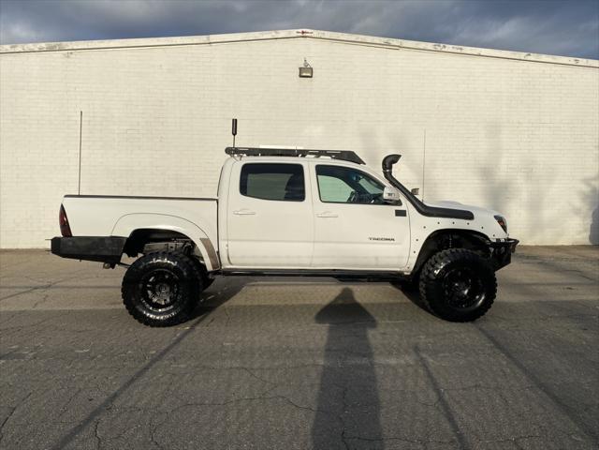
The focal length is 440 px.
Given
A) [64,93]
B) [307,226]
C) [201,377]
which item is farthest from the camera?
[64,93]

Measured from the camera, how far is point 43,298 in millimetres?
6621

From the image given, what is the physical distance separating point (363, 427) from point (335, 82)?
33.3 ft

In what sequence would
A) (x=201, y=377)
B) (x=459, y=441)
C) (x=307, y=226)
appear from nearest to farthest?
(x=459, y=441), (x=201, y=377), (x=307, y=226)

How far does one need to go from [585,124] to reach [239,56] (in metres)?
9.80

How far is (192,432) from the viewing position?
3.01 meters

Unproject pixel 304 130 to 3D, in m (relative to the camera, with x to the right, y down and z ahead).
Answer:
(0.14, -2.50, 11.81)

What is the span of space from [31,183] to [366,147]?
8752 millimetres

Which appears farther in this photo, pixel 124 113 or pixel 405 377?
pixel 124 113

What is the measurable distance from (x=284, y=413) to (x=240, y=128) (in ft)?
31.0

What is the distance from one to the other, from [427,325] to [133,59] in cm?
1000

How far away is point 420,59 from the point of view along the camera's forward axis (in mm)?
12000

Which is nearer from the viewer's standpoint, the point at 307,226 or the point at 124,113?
the point at 307,226

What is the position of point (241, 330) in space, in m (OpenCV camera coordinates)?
(-0.67, 1.23, 5.20)

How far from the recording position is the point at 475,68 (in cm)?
1217

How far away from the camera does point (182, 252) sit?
558 centimetres

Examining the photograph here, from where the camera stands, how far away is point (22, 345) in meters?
4.62

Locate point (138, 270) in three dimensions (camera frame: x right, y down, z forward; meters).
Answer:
(-1.87, 0.53, 5.19)

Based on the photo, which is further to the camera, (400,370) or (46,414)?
(400,370)

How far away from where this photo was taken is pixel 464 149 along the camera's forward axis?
1225 cm

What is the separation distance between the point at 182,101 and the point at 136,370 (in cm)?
890

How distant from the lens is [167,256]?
5.29m

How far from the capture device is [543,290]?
24.5 feet
